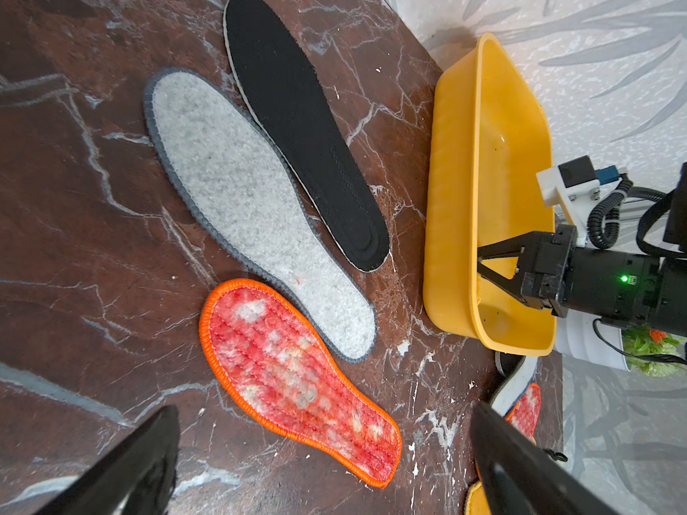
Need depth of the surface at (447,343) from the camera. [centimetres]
37.8 centimetres or so.

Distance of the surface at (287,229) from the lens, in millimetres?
Estimated at 227 millimetres.

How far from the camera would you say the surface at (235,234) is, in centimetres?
20.0 centimetres, roughly.

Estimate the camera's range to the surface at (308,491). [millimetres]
231 millimetres or so.

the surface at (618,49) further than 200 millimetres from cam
Yes

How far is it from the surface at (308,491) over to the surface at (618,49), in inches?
Just about 24.3 inches.

